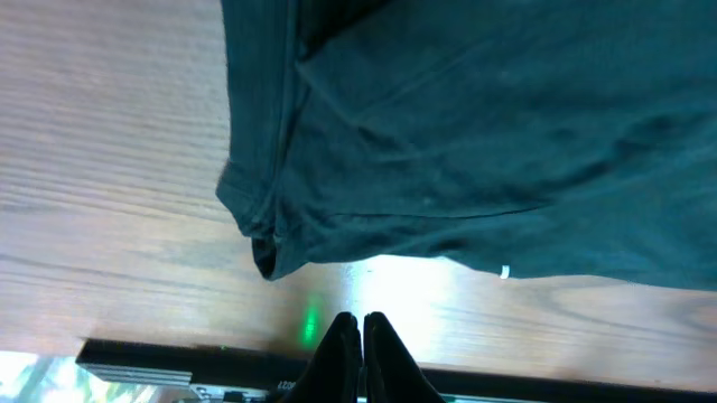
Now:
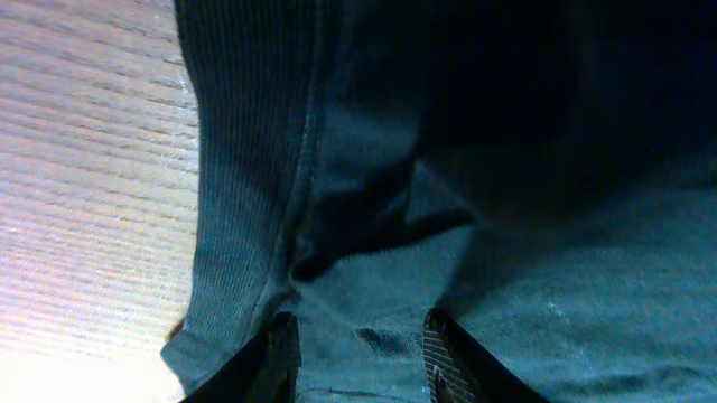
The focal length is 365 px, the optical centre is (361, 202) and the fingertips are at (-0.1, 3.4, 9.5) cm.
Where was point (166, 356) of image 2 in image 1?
[220, 191]
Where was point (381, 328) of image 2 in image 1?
[377, 128]
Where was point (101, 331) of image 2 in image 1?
[169, 182]
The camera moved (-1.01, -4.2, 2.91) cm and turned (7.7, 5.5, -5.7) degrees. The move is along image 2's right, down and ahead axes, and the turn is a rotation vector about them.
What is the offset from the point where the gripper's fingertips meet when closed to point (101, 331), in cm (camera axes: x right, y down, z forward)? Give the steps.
Same point in image 1: (169, 182)
Lens distortion: small
With the camera's turn undone = (169, 182) rotated by (-7.7, -5.5, 5.7) degrees = (123, 209)
Parallax in y = 209 - 331 = -122 px
Pixels from centre = 209 - 202 = 7 px
Depth = (focal length · move down - pixels from centre · move ahead) / parallax = (365 · (-4.2) - 7 · 2.91) / (-122) = (-1533 - 20.37) / (-122) = -1553.37 / (-122) = 12.7 cm
Right of the camera ≈ -9.2 cm
Down from the camera ≈ 4.6 cm
From the fingertips = (right, down, depth) - fingertips = (-9.2, 4.6, 12.7) - (-0.1, 3.4, 9.5) = (-9.1, 1.2, 3.2) cm
Between the fingers? no
